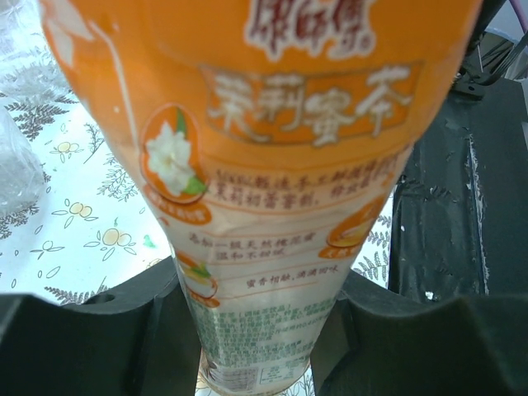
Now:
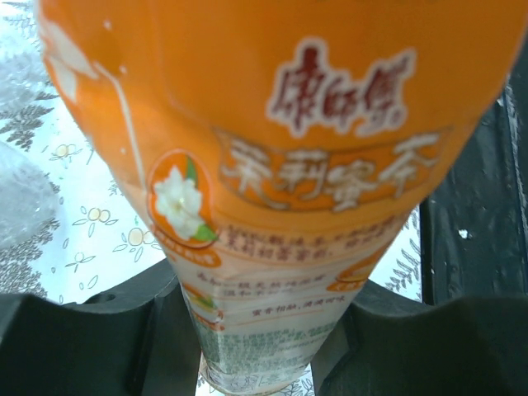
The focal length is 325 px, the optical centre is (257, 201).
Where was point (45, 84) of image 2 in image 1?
[68, 91]
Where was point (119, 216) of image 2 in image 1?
[99, 214]
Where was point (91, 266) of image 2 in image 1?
[56, 256]
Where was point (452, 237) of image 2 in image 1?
[418, 296]
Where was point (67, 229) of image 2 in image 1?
[44, 217]
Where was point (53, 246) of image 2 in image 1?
[24, 229]
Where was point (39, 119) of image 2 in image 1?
[52, 117]
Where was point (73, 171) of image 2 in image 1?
[68, 166]
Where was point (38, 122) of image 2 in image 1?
[50, 119]
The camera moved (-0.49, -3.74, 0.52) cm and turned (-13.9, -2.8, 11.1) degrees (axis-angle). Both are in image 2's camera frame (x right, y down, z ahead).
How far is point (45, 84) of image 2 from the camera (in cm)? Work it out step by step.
In image 1: (68, 91)
Lens distortion: small
Corrected for the turn = (68, 91) rotated by (13.9, 2.8, -11.1) degrees = (44, 41)
Disparity in y = 41 - 84 = -43 px
Pixels from centre = 41 - 201 = -160 px
Depth = (focal length * move down - pixels from centre * move ahead) / disparity = (325 * (-3.74) - (-160) * 0.52) / (-43) = (-1215.5 - (-83.2)) / (-43) = -1132.3 / (-43) = 26.3 cm
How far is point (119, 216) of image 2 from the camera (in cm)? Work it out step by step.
In image 1: (99, 214)
Lens distortion: small
Corrected for the turn = (99, 214) rotated by (13.9, 2.8, -11.1) degrees = (115, 164)
Disparity in y = 164 - 216 = -52 px
Pixels from centre = 164 - 201 = -37 px
Depth = (focal length * move down - pixels from centre * move ahead) / disparity = (325 * (-3.74) - (-37) * 0.52) / (-52) = (-1215.5 - (-19.24)) / (-52) = -1196.26 / (-52) = 23.0 cm
